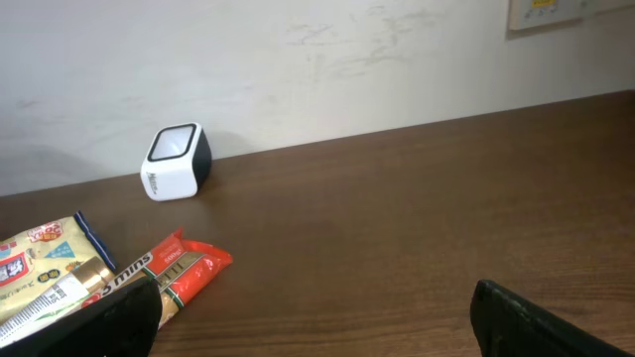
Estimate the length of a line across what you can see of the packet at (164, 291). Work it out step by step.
Real size ≈ 6.7 cm
Opposite edges: (139, 259), (179, 310)
Apparent size = √((179 - 139)² + (310 - 259)²) = 65 px
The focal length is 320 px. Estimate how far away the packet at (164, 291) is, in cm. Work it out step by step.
Distance = focal length × real size / apparent size = 320 × 6.7 / 65 = 33.0 cm
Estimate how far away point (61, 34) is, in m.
0.538
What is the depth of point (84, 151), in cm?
64.6
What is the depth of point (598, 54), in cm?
56.1
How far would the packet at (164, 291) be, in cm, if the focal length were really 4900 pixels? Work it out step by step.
Distance = focal length × real size / apparent size = 4900 × 6.7 / 65 = 505.1 cm
